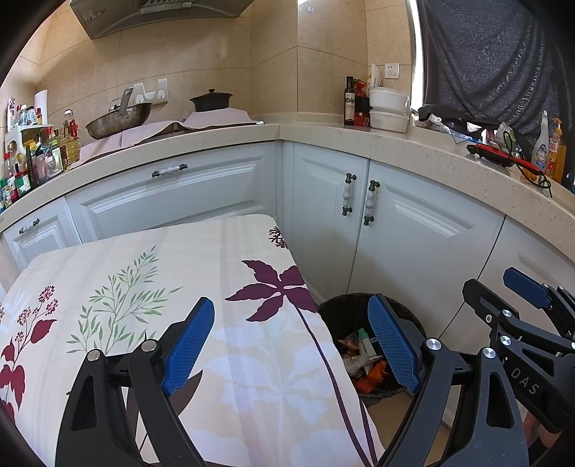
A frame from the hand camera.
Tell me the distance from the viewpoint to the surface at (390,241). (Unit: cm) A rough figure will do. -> 51 cm
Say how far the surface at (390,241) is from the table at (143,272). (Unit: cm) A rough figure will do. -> 53 cm
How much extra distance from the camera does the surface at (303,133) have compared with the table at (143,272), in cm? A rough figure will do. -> 33 cm
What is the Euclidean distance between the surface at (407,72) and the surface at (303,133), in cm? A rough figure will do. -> 68 cm
